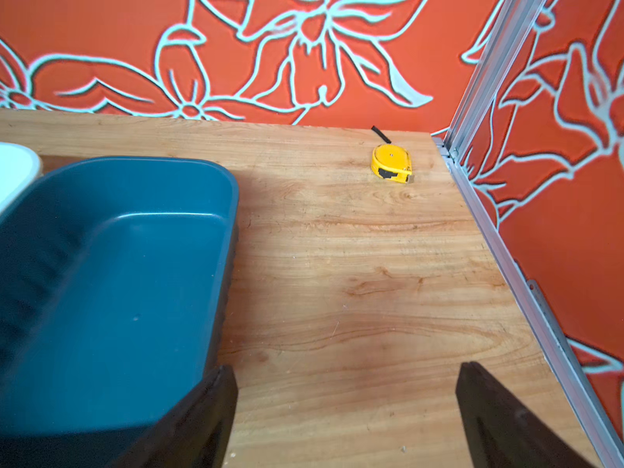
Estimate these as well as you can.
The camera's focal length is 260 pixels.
If the gripper visits the yellow tape measure and then comes home, is the homeward part of the trip rightward as seen from the wrist camera?
=> No.
Going by the picture, should the dark blue tray at (x=106, y=254) be shifted left or right to make it more off-centre?
=> Left.
Sweeping right in the camera image, does the gripper travel away from or toward the yellow tape measure?
=> Toward.
